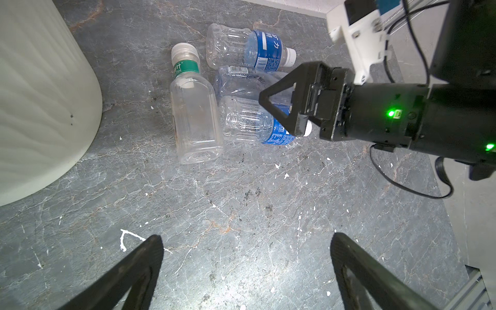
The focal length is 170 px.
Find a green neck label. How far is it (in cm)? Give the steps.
Location: (185, 66)
Endpoints: (173, 70), (197, 65)
Apparent span = sqrt((197 - 173)^2 + (70 - 65)^2) = 25 px
True span ≈ 3.4 cm
Distance = focal length * true span / apparent span = 170 * 3.4 / 25 = 23.1 cm
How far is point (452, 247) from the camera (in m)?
0.463
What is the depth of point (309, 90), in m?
0.163
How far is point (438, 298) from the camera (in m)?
0.402
